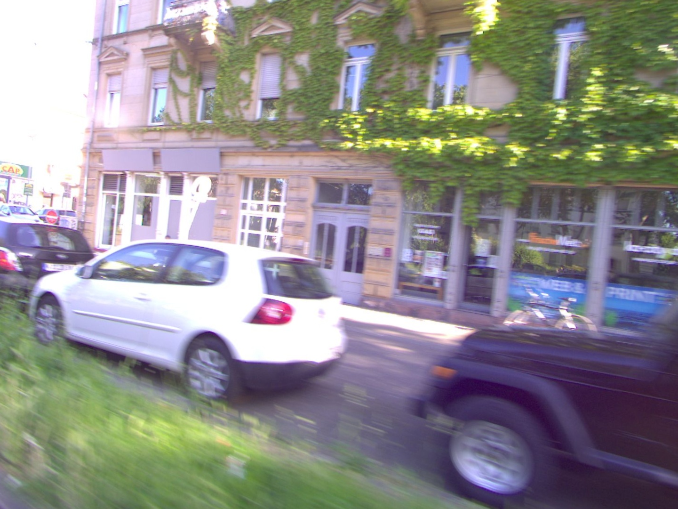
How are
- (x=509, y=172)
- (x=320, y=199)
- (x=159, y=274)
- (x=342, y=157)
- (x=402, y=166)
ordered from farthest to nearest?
(x=320, y=199) > (x=342, y=157) > (x=402, y=166) > (x=509, y=172) > (x=159, y=274)

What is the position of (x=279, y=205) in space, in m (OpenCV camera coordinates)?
(-1.86, -1.48, 14.40)

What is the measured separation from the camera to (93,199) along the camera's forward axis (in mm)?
18422

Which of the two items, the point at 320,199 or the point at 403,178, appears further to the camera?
the point at 320,199

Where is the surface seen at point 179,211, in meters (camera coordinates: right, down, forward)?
(-5.73, -1.48, 16.48)

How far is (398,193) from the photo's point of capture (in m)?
12.3

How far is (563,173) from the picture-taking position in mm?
10222

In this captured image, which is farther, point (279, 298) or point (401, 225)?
point (401, 225)

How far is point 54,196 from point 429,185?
4901cm

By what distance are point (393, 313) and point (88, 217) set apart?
13636mm

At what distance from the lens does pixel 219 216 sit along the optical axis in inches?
597

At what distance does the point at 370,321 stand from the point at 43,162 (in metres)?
49.0

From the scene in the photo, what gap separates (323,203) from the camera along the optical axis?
46.6ft

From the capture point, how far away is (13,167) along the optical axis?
131 ft

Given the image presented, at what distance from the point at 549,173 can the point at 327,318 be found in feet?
25.3

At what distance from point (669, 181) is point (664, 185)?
20cm

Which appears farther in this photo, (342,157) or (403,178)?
(342,157)

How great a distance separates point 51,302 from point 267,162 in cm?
964

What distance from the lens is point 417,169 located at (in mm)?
11857

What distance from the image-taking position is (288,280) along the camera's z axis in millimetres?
4578

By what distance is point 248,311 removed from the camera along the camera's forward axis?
4142 millimetres

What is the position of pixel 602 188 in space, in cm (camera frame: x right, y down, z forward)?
(565, -135, 1018)

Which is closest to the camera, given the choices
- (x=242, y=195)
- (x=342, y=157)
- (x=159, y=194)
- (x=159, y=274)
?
(x=159, y=274)
